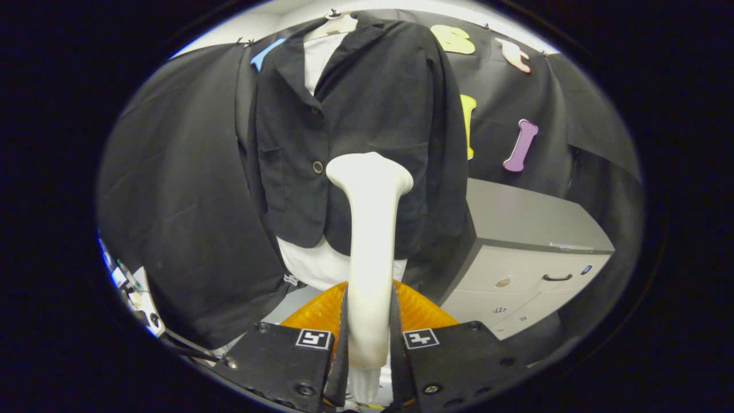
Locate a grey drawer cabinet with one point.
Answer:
[533,252]

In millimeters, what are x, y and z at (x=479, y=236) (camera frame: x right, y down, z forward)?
(171, 50, 256)

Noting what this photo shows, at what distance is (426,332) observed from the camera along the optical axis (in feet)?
0.206

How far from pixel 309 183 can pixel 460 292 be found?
41.5cm

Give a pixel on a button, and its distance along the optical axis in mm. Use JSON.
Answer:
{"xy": [317, 167], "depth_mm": 313}

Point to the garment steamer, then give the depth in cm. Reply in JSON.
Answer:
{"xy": [371, 241], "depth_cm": 12.8}

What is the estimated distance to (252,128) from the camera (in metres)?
0.342

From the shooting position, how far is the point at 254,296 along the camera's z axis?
40.14 inches

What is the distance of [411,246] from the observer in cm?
34.4

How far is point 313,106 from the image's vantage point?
0.263 m

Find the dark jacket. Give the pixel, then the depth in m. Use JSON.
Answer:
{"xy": [355, 126], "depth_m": 0.274}

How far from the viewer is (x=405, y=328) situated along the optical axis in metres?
0.075

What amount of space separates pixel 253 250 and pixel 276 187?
3.141 ft

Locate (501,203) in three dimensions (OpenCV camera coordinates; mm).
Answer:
(285, -15, 335)

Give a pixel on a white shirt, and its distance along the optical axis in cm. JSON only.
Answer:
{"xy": [321, 264], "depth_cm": 41.0}

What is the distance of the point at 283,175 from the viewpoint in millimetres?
338

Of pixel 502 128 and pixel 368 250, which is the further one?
pixel 502 128

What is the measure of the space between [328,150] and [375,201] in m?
0.209

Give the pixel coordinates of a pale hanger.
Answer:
[335, 24]

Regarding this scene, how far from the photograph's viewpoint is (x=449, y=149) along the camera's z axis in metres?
0.294

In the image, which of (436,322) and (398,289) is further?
(398,289)

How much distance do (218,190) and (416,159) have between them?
979 millimetres

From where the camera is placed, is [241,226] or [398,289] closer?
[398,289]
